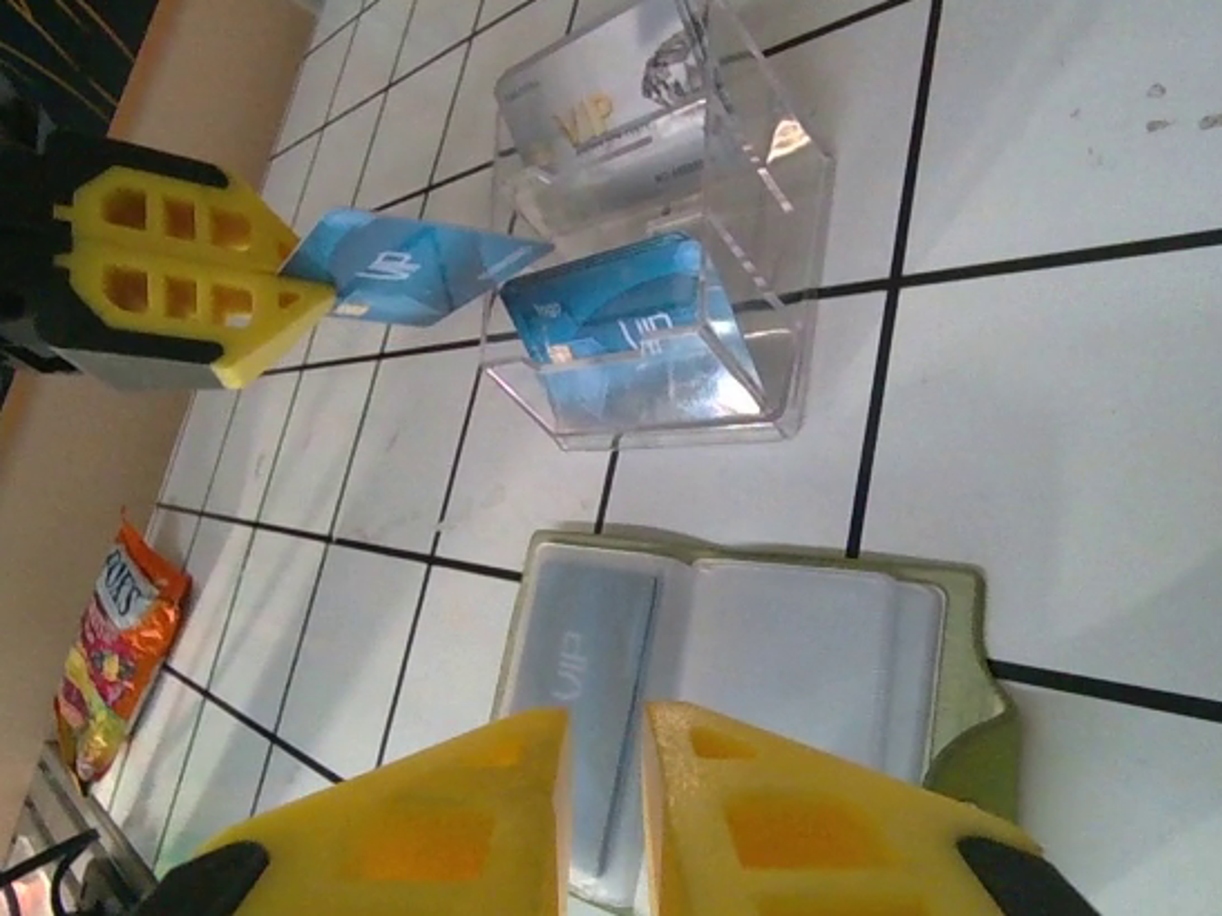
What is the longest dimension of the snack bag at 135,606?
14.9 centimeters
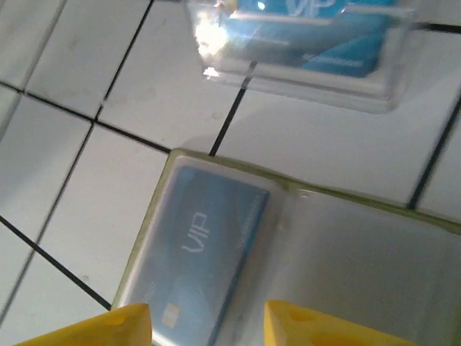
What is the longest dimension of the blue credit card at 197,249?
8.6 centimeters
